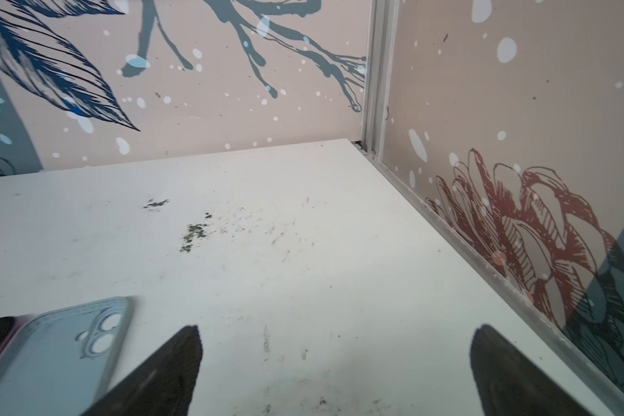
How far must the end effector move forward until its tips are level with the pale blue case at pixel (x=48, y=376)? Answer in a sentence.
Along the gripper's pointing direction, the pale blue case at pixel (x=48, y=376) lies ahead of the fingertips by 5.6 cm.
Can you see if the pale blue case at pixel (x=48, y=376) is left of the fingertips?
yes
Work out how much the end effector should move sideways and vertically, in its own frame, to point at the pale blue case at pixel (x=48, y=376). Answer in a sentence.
Move the gripper 20.3 cm to the left and 11.7 cm down.
